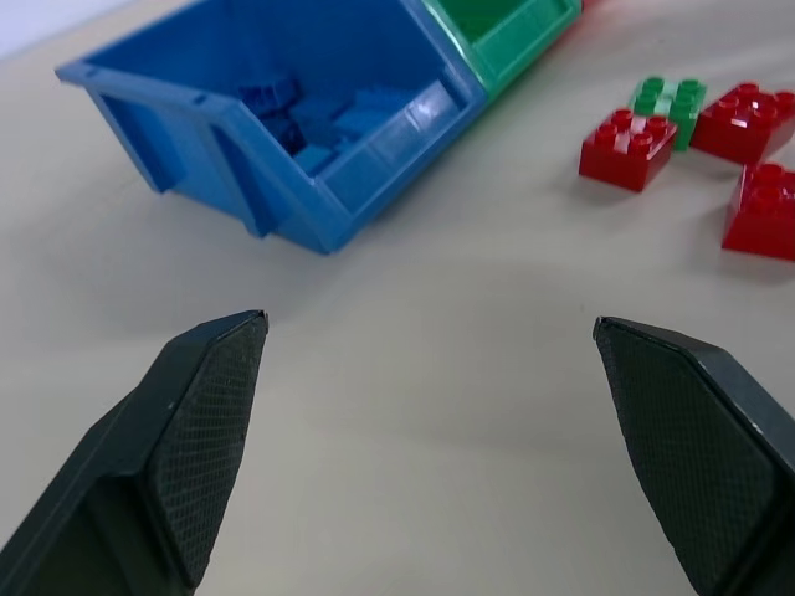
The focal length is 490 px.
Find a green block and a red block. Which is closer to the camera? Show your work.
Green block: at (658, 96), depth ≈ 24.2 cm
Red block: at (630, 148), depth ≈ 21.7 cm
Comparison: 21.7 < 24.2
Answer: red block
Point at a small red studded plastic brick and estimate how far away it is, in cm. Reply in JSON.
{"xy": [760, 222], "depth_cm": 17.8}
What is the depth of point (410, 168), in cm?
21.2
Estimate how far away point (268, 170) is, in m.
0.19
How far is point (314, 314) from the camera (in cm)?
21.3
